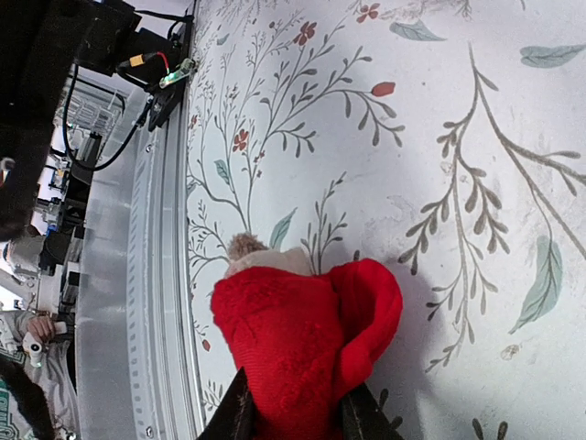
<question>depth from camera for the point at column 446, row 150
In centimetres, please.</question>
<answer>9.2 cm</answer>
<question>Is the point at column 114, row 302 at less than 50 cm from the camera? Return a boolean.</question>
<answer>true</answer>
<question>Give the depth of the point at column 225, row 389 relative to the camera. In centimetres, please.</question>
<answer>14.0 cm</answer>
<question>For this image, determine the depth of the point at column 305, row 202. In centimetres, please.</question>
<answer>13.3 cm</answer>
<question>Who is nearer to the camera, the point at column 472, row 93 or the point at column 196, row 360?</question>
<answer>the point at column 472, row 93</answer>
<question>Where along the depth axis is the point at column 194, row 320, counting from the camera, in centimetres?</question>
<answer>17.4 cm</answer>
